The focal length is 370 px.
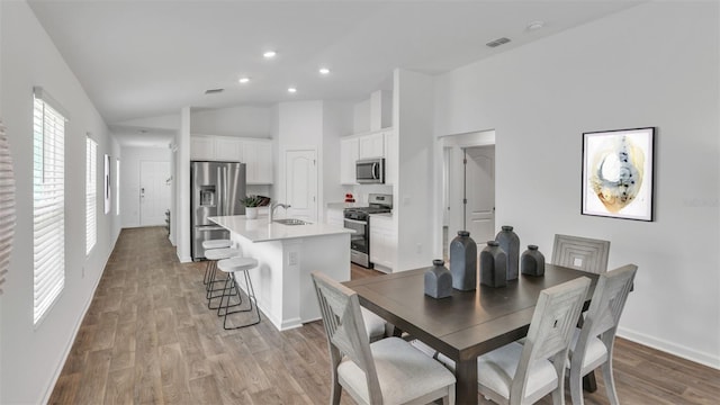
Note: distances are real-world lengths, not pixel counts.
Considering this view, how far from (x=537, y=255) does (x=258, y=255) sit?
2.83 meters

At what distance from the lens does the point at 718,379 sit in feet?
8.48

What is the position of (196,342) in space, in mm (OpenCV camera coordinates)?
(-1410, 1207, 3166)

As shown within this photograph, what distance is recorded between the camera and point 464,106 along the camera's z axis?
15.3 feet

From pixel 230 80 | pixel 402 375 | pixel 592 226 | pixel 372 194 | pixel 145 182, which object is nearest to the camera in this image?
pixel 402 375

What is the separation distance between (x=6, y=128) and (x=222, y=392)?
1.90m

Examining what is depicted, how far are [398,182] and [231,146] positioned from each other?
3.59 m

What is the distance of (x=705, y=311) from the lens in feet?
9.20

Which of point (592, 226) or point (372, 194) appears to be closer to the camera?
point (592, 226)

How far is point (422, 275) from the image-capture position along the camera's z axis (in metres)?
2.50

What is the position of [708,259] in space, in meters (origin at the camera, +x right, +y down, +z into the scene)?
(2.64, 0.43, 2.78)

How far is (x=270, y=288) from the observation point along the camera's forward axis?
148 inches

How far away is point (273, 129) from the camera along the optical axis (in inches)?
283

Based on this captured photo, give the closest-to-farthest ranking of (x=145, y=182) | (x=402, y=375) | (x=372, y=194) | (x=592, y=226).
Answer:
(x=402, y=375), (x=592, y=226), (x=372, y=194), (x=145, y=182)

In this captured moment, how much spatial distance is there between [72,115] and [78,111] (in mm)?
366

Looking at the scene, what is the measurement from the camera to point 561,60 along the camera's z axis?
3.60m

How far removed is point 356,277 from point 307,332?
1.99 m

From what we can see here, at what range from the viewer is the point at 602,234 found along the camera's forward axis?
3.36 m

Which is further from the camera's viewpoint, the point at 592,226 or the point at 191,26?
the point at 592,226

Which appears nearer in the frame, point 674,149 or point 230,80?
point 674,149

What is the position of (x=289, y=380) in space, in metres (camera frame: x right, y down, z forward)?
(-0.49, 1.25, 2.57)

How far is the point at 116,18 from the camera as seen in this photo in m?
2.33

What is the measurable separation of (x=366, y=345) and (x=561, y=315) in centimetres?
90
